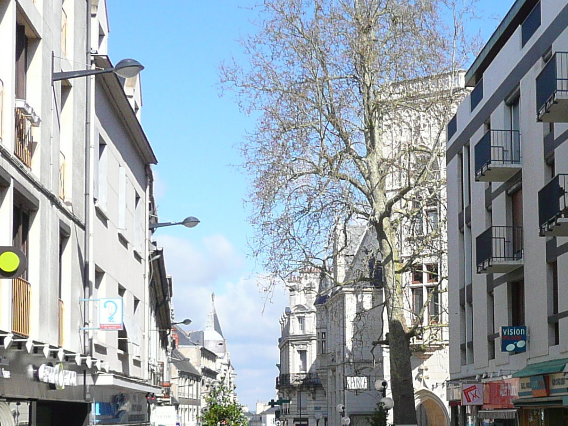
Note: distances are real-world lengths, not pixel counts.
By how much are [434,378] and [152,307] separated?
833 inches

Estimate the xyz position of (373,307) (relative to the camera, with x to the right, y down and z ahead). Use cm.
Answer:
(362, 382, 4482)

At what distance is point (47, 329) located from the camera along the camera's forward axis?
19.6 m

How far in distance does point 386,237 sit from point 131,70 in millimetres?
18150

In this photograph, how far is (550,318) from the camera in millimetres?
27315

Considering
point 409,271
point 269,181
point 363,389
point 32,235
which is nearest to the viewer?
point 32,235

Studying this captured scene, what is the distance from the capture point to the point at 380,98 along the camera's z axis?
35501 millimetres

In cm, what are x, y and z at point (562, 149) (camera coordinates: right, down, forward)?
(674, -157, 2643)

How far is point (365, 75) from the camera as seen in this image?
3520 centimetres

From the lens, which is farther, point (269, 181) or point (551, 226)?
point (269, 181)

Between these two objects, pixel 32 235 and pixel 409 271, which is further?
pixel 409 271

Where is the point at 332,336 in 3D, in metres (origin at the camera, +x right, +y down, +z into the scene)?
(3.43, 8.75, 78.74)

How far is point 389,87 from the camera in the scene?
1398 inches

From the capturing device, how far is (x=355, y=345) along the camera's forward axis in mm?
61943

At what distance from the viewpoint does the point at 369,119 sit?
35.4 m

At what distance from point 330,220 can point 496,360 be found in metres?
7.04

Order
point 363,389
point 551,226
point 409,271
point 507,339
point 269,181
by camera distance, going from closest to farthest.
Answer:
point 551,226
point 507,339
point 269,181
point 409,271
point 363,389

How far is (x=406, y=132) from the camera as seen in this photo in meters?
37.8

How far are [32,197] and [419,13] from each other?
1880cm

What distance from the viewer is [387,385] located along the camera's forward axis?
5955 centimetres

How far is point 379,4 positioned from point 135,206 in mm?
9909

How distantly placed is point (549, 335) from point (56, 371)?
13.5 m

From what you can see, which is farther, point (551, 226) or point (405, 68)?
point (405, 68)
